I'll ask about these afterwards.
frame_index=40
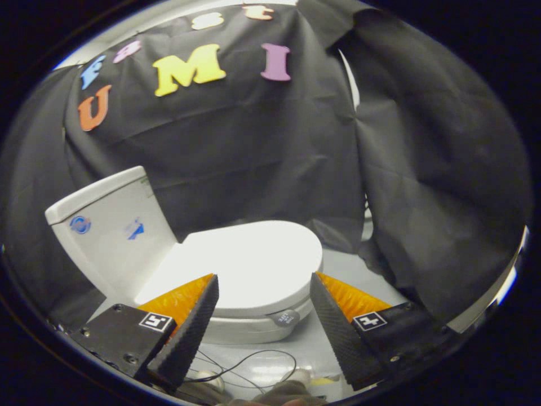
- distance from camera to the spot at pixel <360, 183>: 79.8 centimeters
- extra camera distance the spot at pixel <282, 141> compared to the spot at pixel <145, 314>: 86.5 centimeters
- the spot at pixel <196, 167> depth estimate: 92.1 centimeters
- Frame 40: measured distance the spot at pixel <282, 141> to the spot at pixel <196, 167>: 49.3 centimeters
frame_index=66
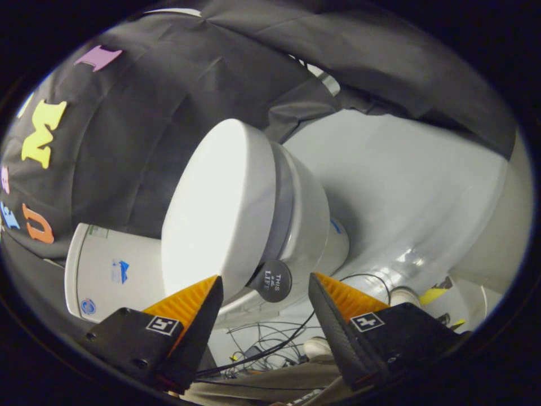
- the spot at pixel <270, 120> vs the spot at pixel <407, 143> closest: The spot at pixel <407, 143>
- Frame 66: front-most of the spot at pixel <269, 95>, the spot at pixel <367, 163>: The spot at pixel <367, 163>
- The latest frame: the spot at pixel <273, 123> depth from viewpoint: 84.0 centimeters
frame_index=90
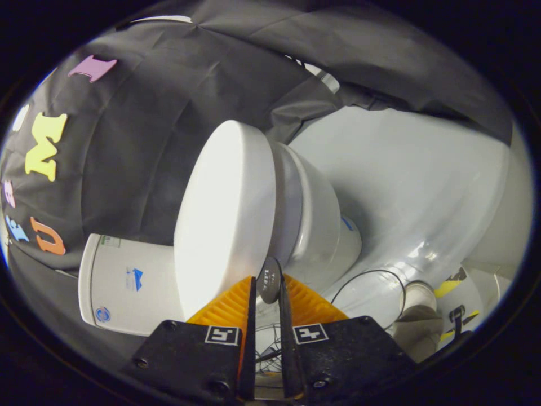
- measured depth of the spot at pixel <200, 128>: 77.4 centimeters
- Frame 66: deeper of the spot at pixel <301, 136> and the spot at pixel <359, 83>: The spot at pixel <301, 136>
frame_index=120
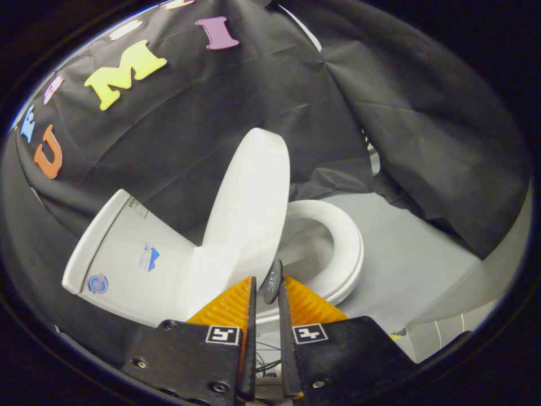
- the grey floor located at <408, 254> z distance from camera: 51.0 centimeters
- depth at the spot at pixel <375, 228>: 68.7 centimeters
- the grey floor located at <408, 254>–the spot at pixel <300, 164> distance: 75.4 centimeters
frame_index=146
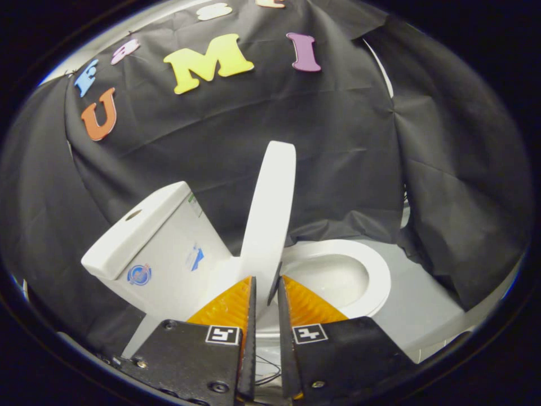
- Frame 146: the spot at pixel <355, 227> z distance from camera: 104.9 centimeters
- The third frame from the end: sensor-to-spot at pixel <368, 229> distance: 42.7 centimeters
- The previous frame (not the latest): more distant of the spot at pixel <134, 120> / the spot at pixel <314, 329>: The spot at pixel <134, 120>
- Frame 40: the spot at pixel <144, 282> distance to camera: 37.3 centimeters
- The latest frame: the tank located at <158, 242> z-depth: 31.1 centimeters
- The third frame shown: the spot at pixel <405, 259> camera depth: 31.6 centimeters
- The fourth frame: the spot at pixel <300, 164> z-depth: 98.3 centimeters
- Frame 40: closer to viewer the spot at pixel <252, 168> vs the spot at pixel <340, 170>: The spot at pixel <340, 170>
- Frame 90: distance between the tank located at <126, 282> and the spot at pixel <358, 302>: 62.2 centimeters
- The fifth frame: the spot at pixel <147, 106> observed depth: 61.7 centimeters
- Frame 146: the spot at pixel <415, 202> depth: 63.3 centimeters
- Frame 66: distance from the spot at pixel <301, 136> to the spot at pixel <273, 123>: 19.6 centimeters
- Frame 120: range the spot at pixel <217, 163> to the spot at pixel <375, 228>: 83.7 centimeters
